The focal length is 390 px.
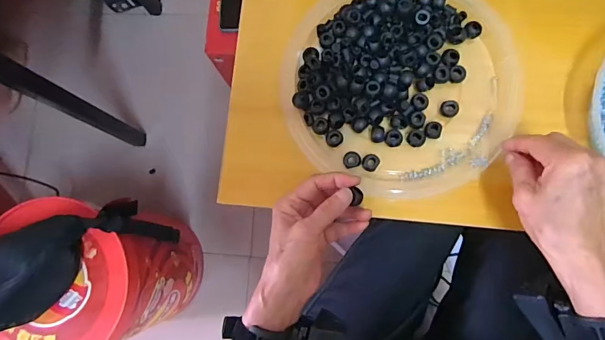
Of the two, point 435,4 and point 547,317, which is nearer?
point 547,317

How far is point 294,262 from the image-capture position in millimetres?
331

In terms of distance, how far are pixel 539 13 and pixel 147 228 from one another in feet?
2.070

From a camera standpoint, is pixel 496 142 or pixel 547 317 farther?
pixel 496 142

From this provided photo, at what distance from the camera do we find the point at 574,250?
293 millimetres

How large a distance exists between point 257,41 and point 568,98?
1.073 ft

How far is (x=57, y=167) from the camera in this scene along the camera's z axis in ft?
3.179

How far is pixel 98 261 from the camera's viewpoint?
1.882 feet

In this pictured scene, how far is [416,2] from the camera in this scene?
0.419 meters

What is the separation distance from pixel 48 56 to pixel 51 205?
56.8 centimetres

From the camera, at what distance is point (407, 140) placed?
0.403m

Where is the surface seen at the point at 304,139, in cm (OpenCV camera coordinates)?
(0.2, -3.1, 40.8)

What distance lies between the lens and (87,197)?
96.5 centimetres

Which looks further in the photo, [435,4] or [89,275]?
[89,275]

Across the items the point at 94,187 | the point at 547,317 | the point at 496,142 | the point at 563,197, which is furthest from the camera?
the point at 94,187

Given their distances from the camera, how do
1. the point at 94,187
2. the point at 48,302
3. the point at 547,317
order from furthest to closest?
the point at 94,187
the point at 48,302
the point at 547,317

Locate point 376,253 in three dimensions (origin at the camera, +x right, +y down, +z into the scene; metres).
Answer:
(0.081, 0.092, 0.427)

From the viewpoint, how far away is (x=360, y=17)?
1.362 feet

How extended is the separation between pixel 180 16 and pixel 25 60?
1.325 ft

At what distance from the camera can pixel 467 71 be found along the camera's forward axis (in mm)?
417

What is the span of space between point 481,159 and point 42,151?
1.008m

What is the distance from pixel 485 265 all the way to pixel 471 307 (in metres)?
0.050

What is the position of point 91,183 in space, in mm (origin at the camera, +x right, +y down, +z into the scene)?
(-527, 34, 967)
